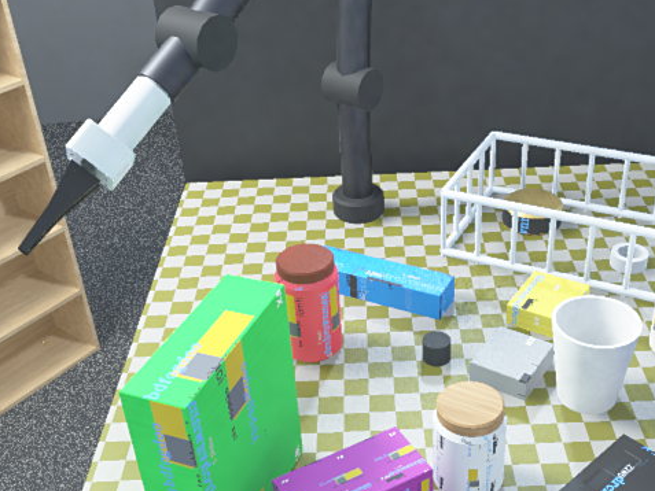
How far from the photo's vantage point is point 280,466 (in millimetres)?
825

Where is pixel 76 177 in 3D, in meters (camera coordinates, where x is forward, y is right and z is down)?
(0.843, -0.244, -0.066)

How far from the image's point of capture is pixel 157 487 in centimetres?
70.3

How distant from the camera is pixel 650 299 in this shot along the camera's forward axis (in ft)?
3.418

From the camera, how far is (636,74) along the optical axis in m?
1.331

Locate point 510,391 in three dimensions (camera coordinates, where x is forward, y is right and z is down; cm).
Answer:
(91.9, 19.9, 15.9)

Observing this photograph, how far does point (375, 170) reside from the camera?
4.688ft

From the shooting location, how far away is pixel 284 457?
830mm

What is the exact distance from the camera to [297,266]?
36.94 inches

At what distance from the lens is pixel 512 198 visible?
122.3 centimetres

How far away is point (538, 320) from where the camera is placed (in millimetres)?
1000

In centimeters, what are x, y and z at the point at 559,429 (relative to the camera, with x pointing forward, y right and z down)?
(87.3, 24.1, 19.1)
